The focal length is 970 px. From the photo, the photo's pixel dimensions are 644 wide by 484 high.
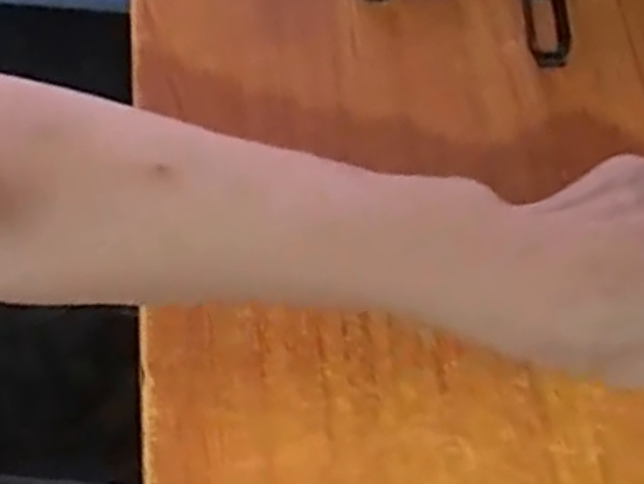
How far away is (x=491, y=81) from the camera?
1.465ft

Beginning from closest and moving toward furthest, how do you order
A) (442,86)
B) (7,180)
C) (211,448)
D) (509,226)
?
(7,180), (509,226), (211,448), (442,86)

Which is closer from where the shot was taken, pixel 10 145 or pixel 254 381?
pixel 10 145

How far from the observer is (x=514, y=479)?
376mm

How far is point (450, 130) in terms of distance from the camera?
0.433 m

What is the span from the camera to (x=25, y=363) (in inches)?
36.53

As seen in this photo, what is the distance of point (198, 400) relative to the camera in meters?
0.378

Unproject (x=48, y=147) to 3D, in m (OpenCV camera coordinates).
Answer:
(-0.084, -0.029, 0.292)

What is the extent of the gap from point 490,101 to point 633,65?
0.227 ft

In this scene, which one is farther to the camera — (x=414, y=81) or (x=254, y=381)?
(x=414, y=81)

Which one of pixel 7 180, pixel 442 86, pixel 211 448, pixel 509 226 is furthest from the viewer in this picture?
pixel 442 86

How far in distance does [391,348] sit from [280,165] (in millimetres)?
110

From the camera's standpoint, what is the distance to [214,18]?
1.464 ft

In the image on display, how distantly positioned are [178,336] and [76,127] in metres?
0.117

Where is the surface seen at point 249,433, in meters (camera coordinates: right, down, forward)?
(-0.028, 0.075, 0.375)

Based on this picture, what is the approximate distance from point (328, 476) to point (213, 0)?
223 mm

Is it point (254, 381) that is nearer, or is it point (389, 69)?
point (254, 381)

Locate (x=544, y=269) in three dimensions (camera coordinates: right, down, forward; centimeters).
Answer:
(7.3, 0.9, 32.4)

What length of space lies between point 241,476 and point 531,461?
0.368ft

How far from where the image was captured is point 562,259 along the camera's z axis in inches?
12.85

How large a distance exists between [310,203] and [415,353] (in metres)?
0.109

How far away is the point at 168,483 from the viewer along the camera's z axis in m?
0.367

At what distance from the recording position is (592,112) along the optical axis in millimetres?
440
